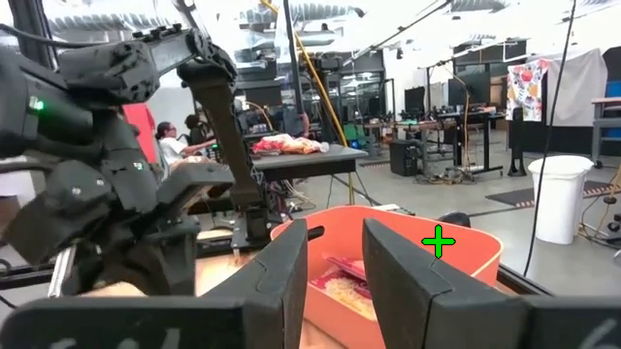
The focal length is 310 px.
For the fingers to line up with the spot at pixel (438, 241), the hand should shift one hundred sixty-nine millimetres right.
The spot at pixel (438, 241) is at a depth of four hundred twenty-nine millimetres.
